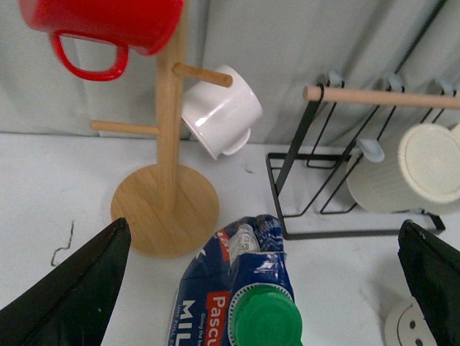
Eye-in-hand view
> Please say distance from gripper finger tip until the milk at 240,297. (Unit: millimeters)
My estimate: 57 mm.
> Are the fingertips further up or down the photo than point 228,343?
The fingertips are further up in the photo.
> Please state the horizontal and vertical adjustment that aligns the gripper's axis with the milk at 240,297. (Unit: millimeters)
Go 4 mm to the left and 55 mm down.
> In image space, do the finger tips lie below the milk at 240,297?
No.
